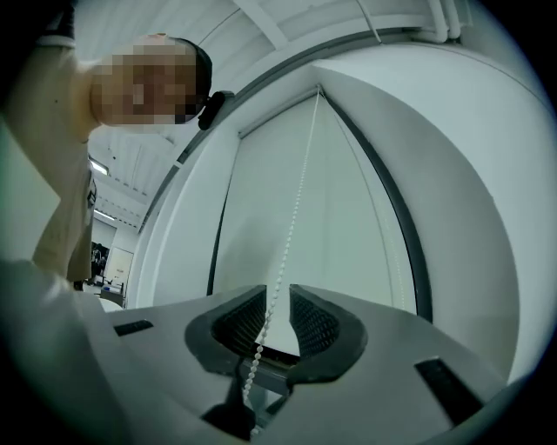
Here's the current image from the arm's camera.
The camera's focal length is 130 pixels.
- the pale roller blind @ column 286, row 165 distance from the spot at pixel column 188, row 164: 144.5 cm
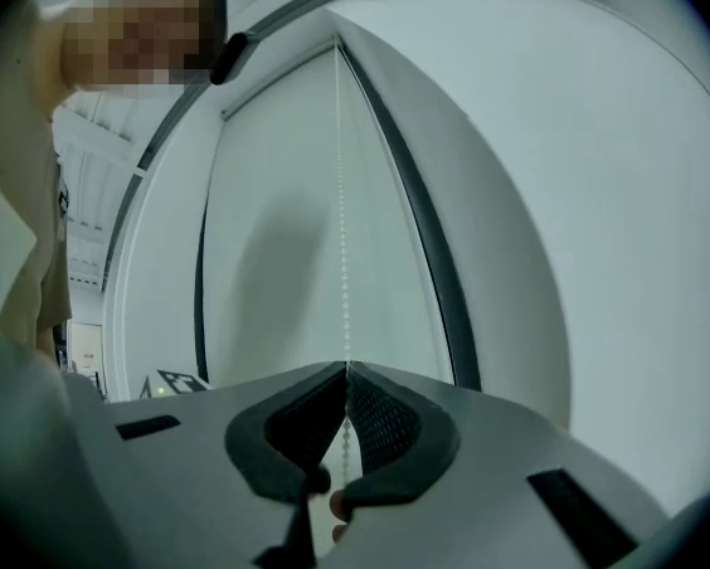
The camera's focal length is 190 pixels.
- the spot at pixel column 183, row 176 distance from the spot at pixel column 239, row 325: 67.4 cm
